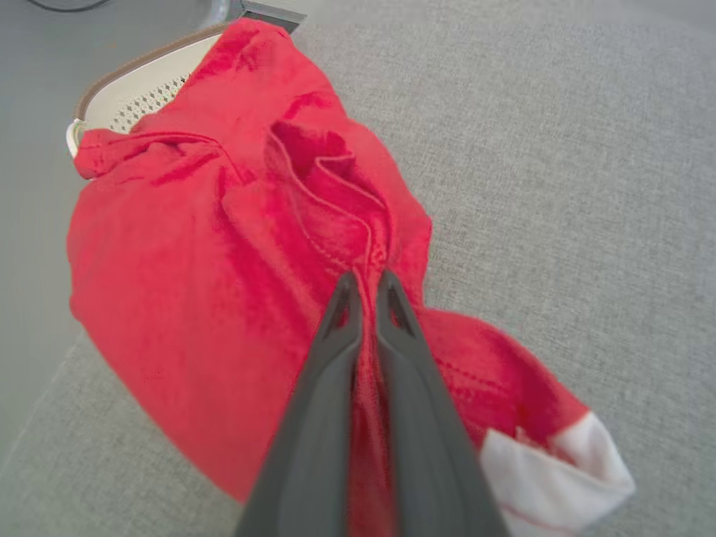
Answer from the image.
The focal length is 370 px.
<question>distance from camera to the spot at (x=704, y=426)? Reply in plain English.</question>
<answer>Depth: 0.115 metres.</answer>
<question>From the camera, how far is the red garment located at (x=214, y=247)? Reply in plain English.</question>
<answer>That's 0.141 metres.</answer>
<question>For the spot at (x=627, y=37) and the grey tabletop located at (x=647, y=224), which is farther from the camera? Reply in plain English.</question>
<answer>the spot at (x=627, y=37)</answer>
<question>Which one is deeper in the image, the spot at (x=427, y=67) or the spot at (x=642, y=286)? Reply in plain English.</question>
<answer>It would be the spot at (x=427, y=67).</answer>
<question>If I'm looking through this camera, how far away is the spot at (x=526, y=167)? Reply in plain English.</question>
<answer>Roughly 0.159 metres from the viewpoint.</answer>
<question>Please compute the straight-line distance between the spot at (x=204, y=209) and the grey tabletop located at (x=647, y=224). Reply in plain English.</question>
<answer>Somewhere around 0.182 metres.</answer>
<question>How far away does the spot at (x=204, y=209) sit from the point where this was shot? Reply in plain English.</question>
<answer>That's 0.147 metres.</answer>
